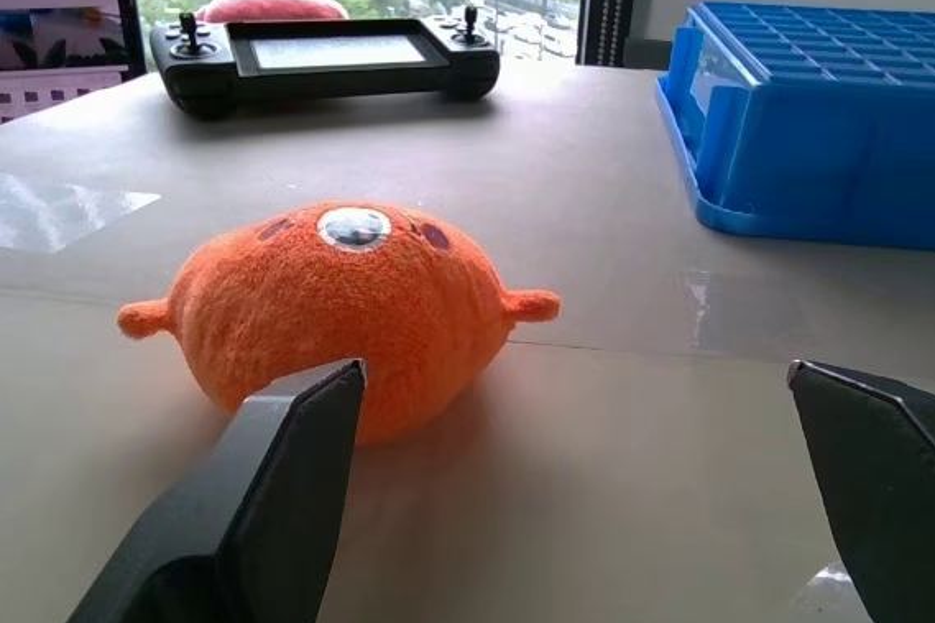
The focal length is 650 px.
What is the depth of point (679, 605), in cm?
14.1
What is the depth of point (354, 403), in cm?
11.6
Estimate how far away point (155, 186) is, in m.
0.314
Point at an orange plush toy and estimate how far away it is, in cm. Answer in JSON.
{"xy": [337, 309], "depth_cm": 15.1}
